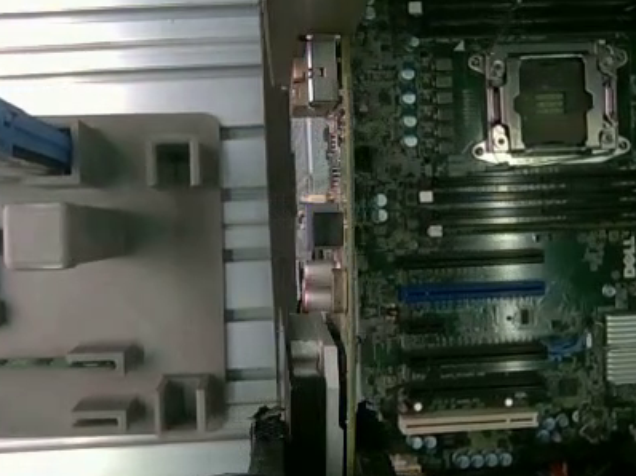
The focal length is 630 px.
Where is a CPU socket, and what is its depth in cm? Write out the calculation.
Location: (550, 91)
Opposite edges: (487, 105), (615, 102)
Size in the image = sqrt((615 - 487)^2 + (105 - 102)^2) = 128 px
Actual size: about 8.2 cm
Distance from the camera = focal length * actual size / size in the image = 630 * 8.2 / 128 = 40.4 cm
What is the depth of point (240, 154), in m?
0.412
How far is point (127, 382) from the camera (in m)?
0.411
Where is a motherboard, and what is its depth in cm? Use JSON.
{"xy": [556, 146], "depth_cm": 39.5}
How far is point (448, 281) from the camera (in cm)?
39.9
